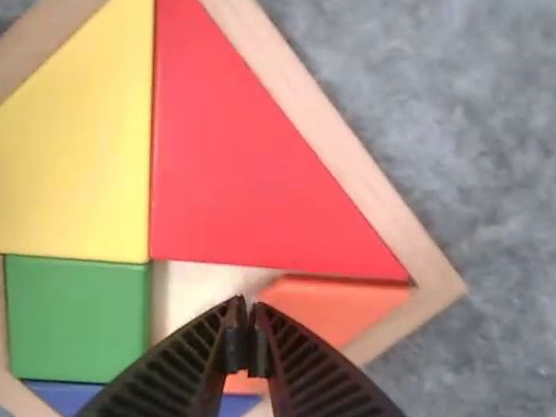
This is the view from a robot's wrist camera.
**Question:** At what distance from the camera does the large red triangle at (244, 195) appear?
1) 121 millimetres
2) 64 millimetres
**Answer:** 1) 121 millimetres

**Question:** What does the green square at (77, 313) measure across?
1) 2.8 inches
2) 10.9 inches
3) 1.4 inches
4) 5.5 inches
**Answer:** 3) 1.4 inches

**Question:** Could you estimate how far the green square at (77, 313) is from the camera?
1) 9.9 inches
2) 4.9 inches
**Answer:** 2) 4.9 inches

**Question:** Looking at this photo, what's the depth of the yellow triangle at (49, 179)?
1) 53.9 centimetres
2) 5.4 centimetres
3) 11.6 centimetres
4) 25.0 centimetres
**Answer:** 3) 11.6 centimetres

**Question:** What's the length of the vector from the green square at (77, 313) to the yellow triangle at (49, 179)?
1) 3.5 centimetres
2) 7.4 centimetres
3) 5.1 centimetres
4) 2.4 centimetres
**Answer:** 1) 3.5 centimetres

